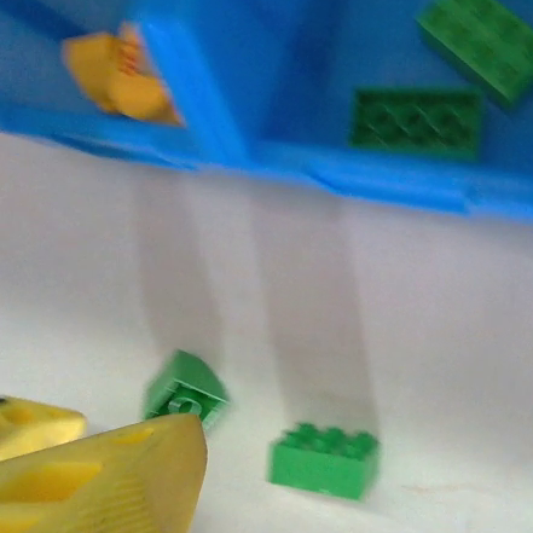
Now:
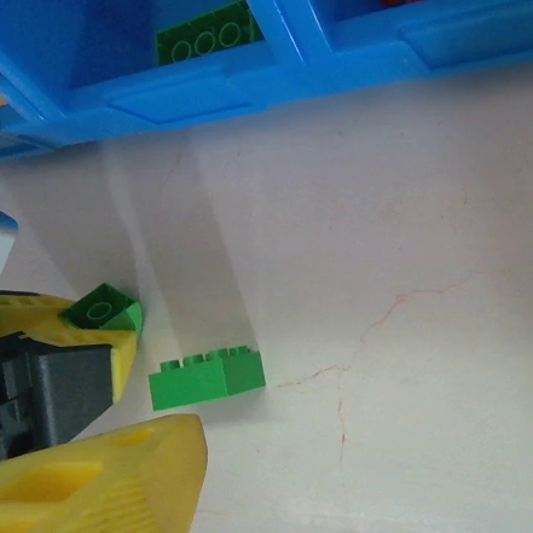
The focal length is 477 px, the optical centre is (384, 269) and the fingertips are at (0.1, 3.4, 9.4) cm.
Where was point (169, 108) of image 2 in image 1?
[370, 190]
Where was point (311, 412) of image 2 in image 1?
[433, 522]
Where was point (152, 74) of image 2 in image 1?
[373, 158]
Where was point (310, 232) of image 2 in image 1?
[476, 344]
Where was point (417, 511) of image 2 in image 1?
out of view
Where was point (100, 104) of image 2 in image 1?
[296, 168]
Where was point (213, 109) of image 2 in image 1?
[416, 201]
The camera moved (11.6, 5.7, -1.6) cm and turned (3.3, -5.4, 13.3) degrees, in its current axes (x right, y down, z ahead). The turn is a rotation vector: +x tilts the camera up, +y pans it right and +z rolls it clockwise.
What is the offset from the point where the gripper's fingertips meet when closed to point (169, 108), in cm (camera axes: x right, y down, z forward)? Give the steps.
Same point in image 1: (370, 190)
Lens distortion: small
With the camera's turn undone = (370, 190) rotated by (-3.3, 5.4, -13.3) degrees = (400, 218)
Shift in x = 400 − 169 = 231 px
Pixels from centre = 400 − 384 = 16 px
Depth = (focal length × move right − pixels from centre × move ahead) ÷ shift = (477 × 11.6 − 16 × (-1.6)) ÷ 231 = (5533.2 − (-25.6)) ÷ 231 = 5558.8 ÷ 231 = 24.1 cm
Right of the camera ≈ -11.0 cm
Down from the camera ≈ -8.2 cm
From the fingertips = (right, down, depth) − fingertips = (-11.0, -8.2, 24.1) − (0.1, 3.4, 9.4) = (-11.1, -11.6, 14.7) cm
Would the fingertips close on that exact spot? no
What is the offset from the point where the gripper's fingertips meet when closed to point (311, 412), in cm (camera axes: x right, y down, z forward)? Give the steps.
Same point in image 1: (433, 522)
Lens distortion: small
With the camera's turn undone = (433, 522) rotated by (-3.3, 5.4, -13.3) degrees = (545, 539)
Shift in x = 545 − 311 = 234 px
Pixels from centre = 545 − 384 = 161 px
Depth = (focal length × move right − pixels from centre × move ahead) ÷ shift = (477 × 11.6 − 161 × (-1.6)) ÷ 234 = (5533.2 − (-257.6)) ÷ 234 = 5790.8 ÷ 234 = 24.7 cm
Right of the camera = (x − centre x) × depth ÷ focal length = (311 − 384) × 24.7 ÷ 477 = -3.8 cm
Down from the camera = (y − centre y) × depth ÷ focal length = (412 − 269) × 24.7 ÷ 477 = 7.4 cm
From the fingertips = (right, down, depth) − fingertips = (-3.8, 7.4, 24.7) − (0.1, 3.4, 9.4) = (-3.9, 4.0, 15.3) cm
Would the fingertips close on that exact spot? no
